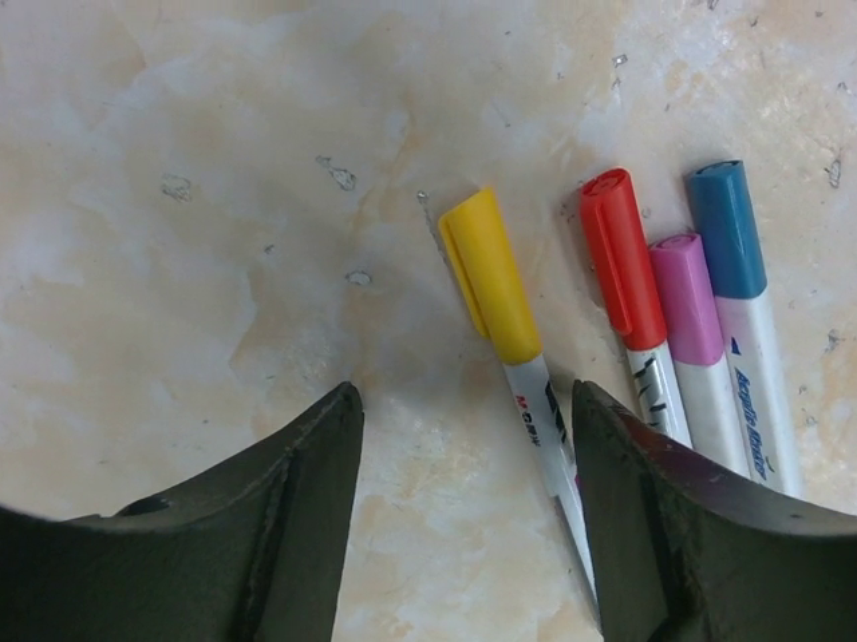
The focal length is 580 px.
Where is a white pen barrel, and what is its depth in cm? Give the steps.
Pixel: (705, 380)
Edge pixels: (688, 425), (735, 414)
Apparent size = sqrt((735 - 688)^2 + (425 - 414)^2) = 48 px
Physical size ≈ 1.2 cm
Distance from the camera = focal length * physical size / apparent size = 580 * 1.2 / 48 = 14.5 cm
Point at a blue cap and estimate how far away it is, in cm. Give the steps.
Pixel: (715, 187)
Edge pixels: (712, 165), (740, 298)
Apparent size = sqrt((740 - 712)^2 + (298 - 165)^2) = 136 px
Physical size ≈ 3.1 cm
Distance from the camera = focal length * physical size / apparent size = 580 * 3.1 / 136 = 13.2 cm
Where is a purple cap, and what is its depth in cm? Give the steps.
Pixel: (676, 254)
Edge pixels: (673, 236), (700, 365)
Apparent size = sqrt((700 - 673)^2 + (365 - 236)^2) = 132 px
Physical size ≈ 3.2 cm
Distance from the camera = focal length * physical size / apparent size = 580 * 3.2 / 132 = 14.1 cm
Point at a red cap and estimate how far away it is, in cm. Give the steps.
Pixel: (609, 210)
Edge pixels: (600, 176), (643, 350)
Apparent size = sqrt((643 - 600)^2 + (350 - 176)^2) = 179 px
Physical size ≈ 4.2 cm
Distance from the camera = focal length * physical size / apparent size = 580 * 4.2 / 179 = 13.6 cm
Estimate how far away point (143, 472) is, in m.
0.16
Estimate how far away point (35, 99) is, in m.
0.13
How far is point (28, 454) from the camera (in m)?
0.16
